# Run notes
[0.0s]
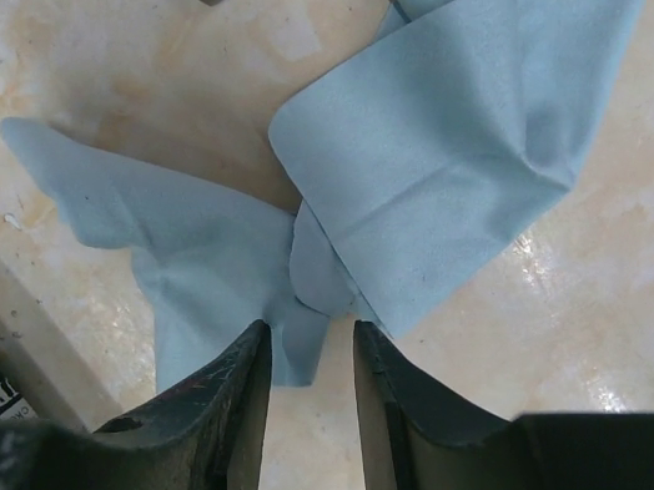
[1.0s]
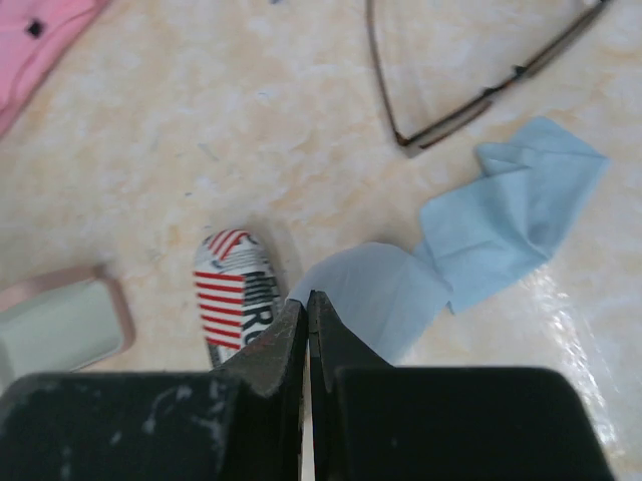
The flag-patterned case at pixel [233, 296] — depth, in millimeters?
274

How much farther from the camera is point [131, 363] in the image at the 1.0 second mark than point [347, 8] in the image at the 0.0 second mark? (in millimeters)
211

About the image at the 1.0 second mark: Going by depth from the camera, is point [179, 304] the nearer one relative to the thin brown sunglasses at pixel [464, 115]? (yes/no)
No

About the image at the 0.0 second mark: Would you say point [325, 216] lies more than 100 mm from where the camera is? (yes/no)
Yes

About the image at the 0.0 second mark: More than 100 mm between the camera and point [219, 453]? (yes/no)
No

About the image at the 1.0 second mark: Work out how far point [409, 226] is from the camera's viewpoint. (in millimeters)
277

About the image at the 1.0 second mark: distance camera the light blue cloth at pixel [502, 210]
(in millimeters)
245

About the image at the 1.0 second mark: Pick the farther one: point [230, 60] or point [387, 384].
point [230, 60]

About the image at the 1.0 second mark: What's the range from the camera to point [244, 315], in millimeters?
270

